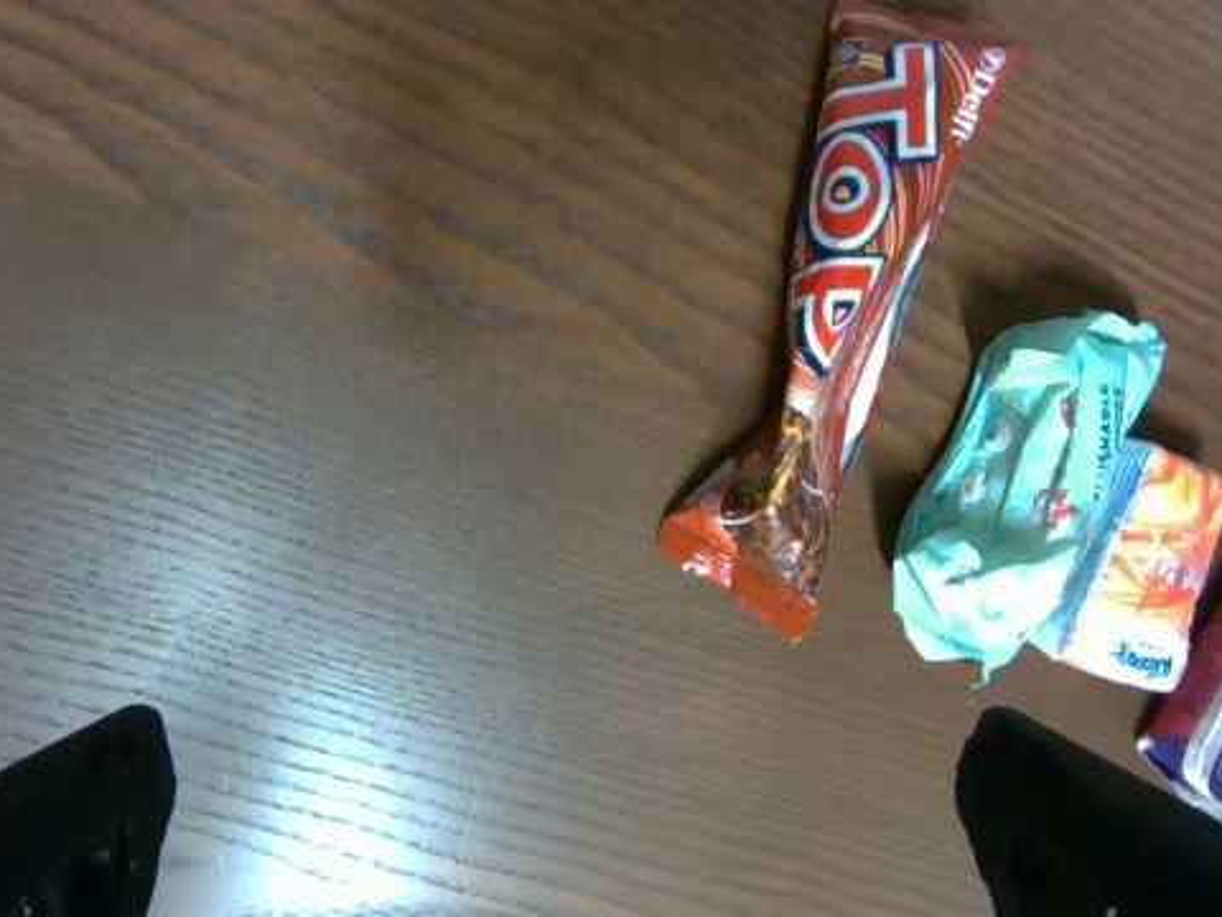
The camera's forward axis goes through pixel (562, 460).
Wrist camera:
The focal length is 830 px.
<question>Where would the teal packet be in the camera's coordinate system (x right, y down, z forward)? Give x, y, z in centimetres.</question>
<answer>(13.0, 1.7, 24.5)</answer>
